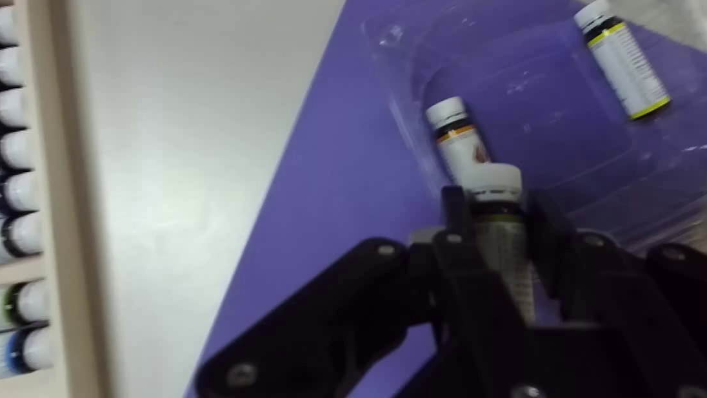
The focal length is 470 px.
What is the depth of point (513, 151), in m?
0.295
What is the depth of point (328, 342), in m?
0.090
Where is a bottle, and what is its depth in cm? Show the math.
Position in the image: (635, 82)
Edge pixels: (589, 4), (652, 112)
Size in pixels = sqrt((652 - 589)^2 + (112 - 4)^2) = 125 px
True size ≈ 7.5 cm
Depth = focal length * true size / size in pixels = 470 * 7.5 / 125 = 28.2 cm
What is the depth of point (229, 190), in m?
0.283
